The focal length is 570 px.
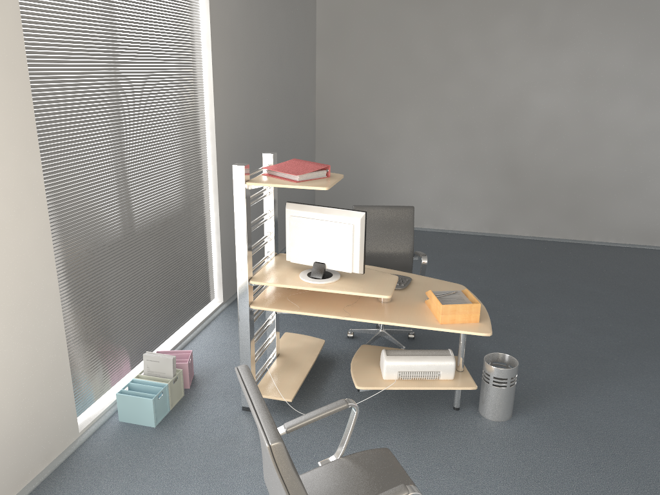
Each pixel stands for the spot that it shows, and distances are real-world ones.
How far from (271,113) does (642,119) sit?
14.1 ft

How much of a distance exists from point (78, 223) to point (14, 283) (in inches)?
24.1

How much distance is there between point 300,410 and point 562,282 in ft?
11.4

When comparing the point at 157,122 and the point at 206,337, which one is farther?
the point at 206,337

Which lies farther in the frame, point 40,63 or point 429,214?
point 429,214

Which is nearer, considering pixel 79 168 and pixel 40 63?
pixel 40 63

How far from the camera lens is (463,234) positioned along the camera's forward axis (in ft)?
24.7

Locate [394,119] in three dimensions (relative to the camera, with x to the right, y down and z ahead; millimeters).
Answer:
(826, -1648, 7363)

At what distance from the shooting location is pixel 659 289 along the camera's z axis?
5.72 meters

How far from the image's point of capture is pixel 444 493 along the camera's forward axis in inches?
116

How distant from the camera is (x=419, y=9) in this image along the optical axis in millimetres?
6908

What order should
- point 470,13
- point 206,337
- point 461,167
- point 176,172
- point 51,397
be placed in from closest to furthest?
1. point 51,397
2. point 176,172
3. point 206,337
4. point 470,13
5. point 461,167

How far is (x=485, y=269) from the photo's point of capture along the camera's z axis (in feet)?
20.5

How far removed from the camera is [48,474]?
9.97ft

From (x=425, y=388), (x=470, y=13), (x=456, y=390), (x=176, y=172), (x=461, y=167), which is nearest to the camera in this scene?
(x=425, y=388)

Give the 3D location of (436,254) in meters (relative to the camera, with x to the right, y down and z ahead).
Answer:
(1.25, 0.08, 6.71)

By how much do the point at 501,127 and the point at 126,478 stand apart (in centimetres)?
583

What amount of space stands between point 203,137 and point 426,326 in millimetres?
2543

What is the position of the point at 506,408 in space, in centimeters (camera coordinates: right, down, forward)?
(109, 99, 353)

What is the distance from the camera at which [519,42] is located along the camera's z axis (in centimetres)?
675

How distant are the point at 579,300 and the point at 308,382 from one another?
2956mm

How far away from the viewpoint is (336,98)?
7.47 meters

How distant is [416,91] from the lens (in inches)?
283
